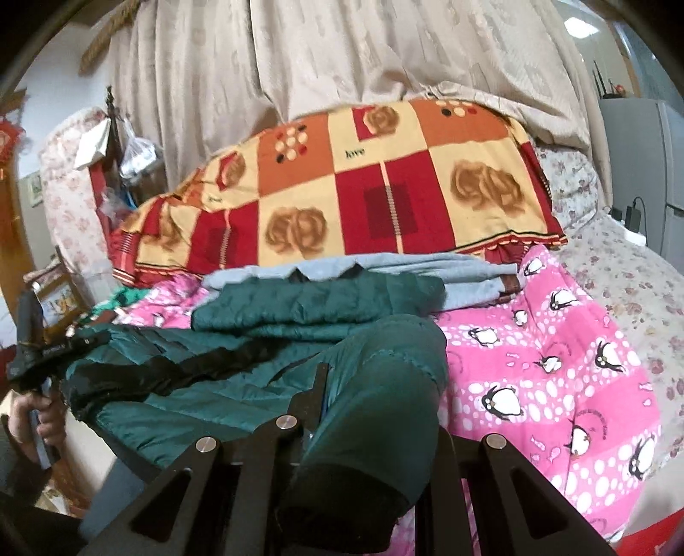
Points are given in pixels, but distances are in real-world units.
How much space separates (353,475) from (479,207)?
0.644 metres

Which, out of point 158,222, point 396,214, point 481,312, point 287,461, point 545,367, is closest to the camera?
point 287,461

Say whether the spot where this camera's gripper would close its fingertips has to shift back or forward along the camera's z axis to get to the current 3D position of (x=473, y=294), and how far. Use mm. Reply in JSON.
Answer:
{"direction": "forward", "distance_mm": 338}

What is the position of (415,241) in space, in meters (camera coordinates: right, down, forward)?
(0.171, -0.149, 0.610)

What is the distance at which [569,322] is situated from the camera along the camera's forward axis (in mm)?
283

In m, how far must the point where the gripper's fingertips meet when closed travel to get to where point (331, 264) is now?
0.537

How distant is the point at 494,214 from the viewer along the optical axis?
52.0 cm

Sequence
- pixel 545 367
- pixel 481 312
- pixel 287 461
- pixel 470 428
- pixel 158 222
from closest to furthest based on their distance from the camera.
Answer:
pixel 287 461, pixel 470 428, pixel 545 367, pixel 481 312, pixel 158 222

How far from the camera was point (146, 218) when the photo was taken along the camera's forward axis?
70.2 centimetres

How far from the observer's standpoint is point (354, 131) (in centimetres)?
65.0

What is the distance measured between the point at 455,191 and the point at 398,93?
0.531 m

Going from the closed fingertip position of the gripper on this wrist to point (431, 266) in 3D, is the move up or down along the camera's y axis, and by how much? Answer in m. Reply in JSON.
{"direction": "up", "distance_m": 0.120}

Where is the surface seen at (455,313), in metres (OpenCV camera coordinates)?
(0.206, 0.019, 0.458)

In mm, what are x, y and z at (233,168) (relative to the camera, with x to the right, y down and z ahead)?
(-394, -478, 786)

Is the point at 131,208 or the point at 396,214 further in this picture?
the point at 131,208

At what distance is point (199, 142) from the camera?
99.9cm

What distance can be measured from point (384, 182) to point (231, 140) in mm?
877

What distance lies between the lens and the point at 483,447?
0.065m

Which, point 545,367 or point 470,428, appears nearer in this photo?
point 470,428

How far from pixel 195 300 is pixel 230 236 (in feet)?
0.784

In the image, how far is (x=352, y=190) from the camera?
66.1cm

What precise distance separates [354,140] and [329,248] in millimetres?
328

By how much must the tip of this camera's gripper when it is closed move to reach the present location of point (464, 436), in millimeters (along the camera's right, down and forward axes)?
(129, 107, 111)

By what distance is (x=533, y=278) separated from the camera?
41.0 centimetres

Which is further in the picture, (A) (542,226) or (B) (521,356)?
(A) (542,226)

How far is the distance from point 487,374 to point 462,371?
36mm

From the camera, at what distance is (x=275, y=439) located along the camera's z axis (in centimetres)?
7.0
